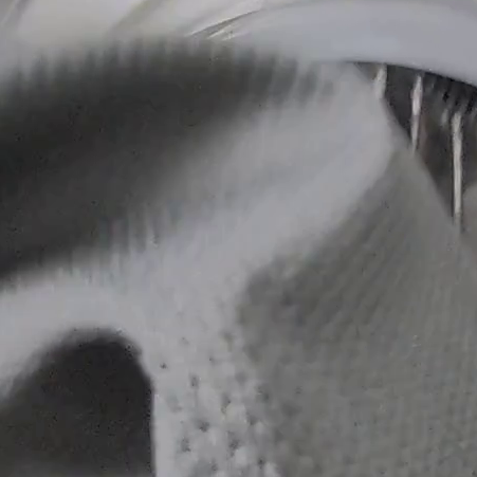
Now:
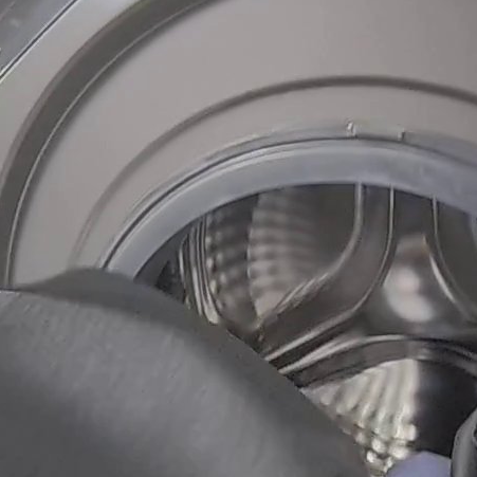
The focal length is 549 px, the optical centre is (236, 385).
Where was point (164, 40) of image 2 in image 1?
out of view
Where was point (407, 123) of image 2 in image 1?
out of view
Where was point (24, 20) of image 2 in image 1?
out of view
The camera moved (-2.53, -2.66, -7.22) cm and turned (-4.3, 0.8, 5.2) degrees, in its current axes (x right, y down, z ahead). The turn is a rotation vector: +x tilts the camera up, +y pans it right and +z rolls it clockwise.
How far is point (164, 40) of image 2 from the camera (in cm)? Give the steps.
Match in image 1: out of view, so can't triangulate
Estimated depth ≈ 20.5 cm
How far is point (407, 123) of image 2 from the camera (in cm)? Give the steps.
Match in image 1: out of view, so can't triangulate
Estimated depth ≈ 18.7 cm
